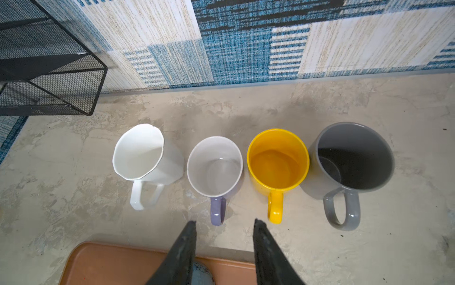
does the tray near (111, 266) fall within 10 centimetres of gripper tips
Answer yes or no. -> No
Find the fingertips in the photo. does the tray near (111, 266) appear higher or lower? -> Lower
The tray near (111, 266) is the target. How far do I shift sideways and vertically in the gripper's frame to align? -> Left: 20.4 centimetres; down: 23.3 centimetres
